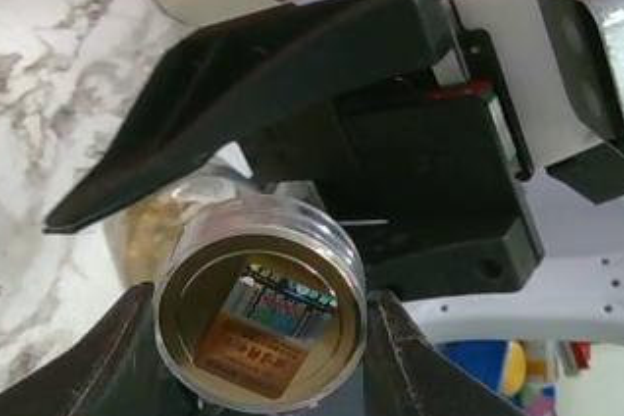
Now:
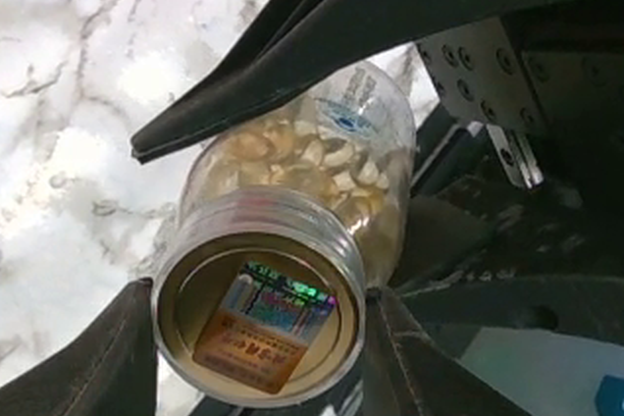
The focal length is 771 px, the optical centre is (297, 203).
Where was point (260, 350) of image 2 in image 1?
moved
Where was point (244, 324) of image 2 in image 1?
moved
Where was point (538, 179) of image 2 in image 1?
hidden
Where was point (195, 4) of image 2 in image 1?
out of view
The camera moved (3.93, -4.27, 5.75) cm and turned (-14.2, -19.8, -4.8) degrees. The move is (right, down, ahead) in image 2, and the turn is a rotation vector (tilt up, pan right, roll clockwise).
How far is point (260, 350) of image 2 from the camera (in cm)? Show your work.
Same point in image 1: it moved, so can't triangulate
Depth by eye ≈ 14.1 cm
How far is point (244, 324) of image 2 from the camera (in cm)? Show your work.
Same point in image 1: it moved, so can't triangulate
Depth by eye ≈ 13.9 cm
